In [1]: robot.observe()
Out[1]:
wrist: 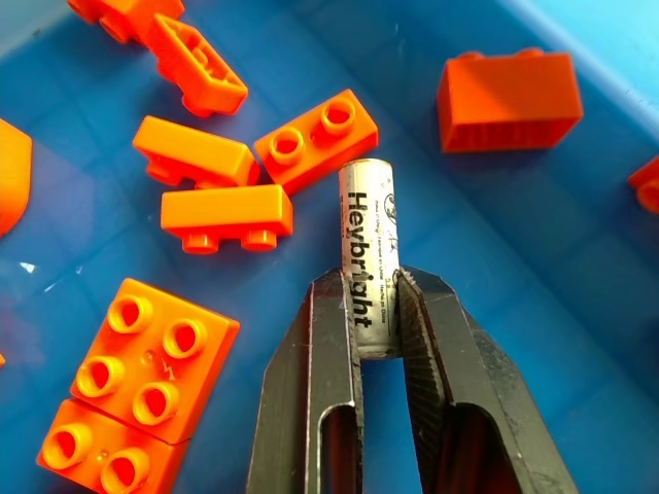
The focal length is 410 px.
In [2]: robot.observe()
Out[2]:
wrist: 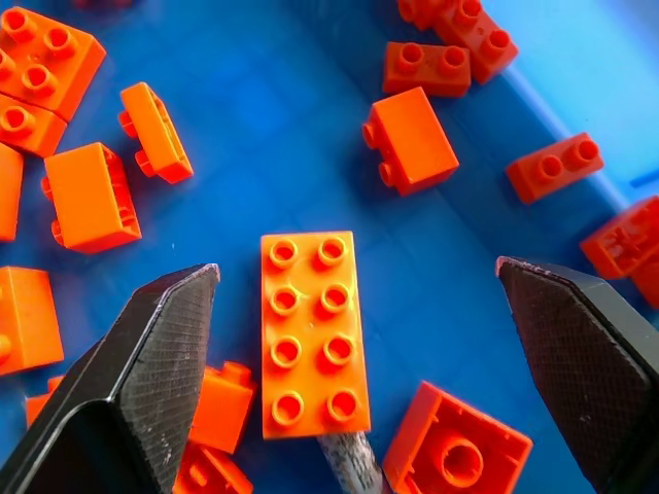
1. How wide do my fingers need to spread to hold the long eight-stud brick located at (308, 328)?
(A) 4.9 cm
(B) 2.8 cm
B
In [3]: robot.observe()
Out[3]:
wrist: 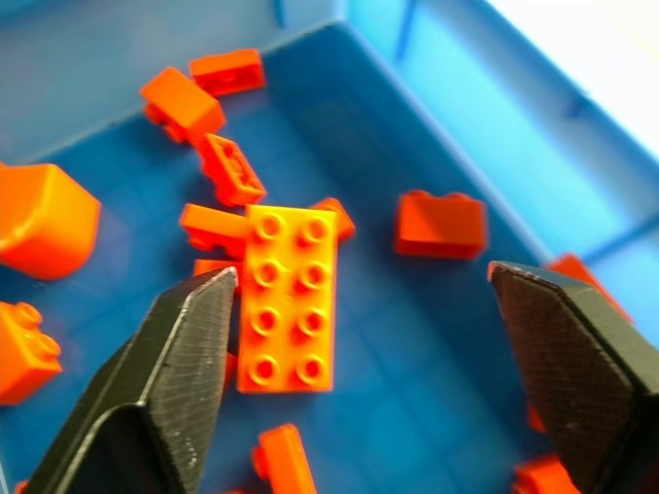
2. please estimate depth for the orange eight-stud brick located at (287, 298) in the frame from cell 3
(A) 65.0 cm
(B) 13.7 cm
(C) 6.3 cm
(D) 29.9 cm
B
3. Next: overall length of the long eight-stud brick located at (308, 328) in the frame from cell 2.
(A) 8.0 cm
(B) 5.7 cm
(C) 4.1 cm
B
